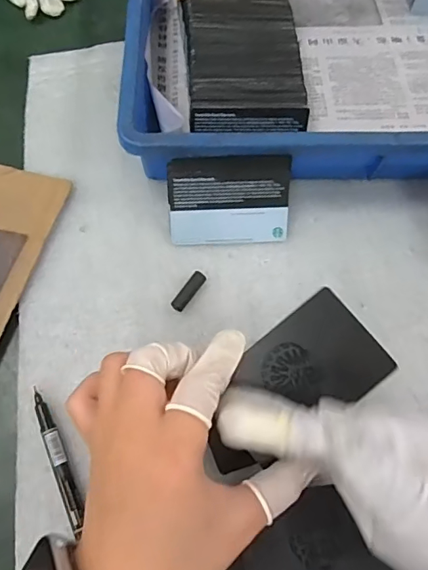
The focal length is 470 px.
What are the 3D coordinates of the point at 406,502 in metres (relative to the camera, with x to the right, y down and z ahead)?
(0.072, 0.082, 0.189)

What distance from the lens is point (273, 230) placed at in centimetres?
34.7

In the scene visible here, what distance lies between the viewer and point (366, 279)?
345mm

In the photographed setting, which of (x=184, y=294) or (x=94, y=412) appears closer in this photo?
(x=94, y=412)

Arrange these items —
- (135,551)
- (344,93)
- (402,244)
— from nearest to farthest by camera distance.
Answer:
(135,551) < (402,244) < (344,93)

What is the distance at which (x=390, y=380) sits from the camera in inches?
12.67

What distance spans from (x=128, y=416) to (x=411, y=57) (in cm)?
39.6

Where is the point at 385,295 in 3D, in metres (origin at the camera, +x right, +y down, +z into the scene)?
(0.120, 0.007, 0.342)

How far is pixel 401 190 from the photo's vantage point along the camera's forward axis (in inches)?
14.65

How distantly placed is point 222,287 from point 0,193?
0.187 meters

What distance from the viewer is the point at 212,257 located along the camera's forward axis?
34.2cm

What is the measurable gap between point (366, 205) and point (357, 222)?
17 mm

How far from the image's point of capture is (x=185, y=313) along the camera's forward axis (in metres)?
0.325

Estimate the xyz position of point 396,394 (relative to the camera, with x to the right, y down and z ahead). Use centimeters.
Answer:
(11.7, 7.0, 31.8)

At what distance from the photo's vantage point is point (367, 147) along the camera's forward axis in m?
0.322

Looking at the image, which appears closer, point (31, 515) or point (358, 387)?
point (358, 387)

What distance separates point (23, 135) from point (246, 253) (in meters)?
0.213

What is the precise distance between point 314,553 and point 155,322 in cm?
16.1

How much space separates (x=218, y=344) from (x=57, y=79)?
0.995ft

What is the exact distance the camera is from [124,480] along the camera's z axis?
0.204 m

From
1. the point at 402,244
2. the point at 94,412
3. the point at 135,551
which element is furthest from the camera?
the point at 402,244

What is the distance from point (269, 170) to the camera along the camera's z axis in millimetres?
329

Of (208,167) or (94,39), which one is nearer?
(208,167)
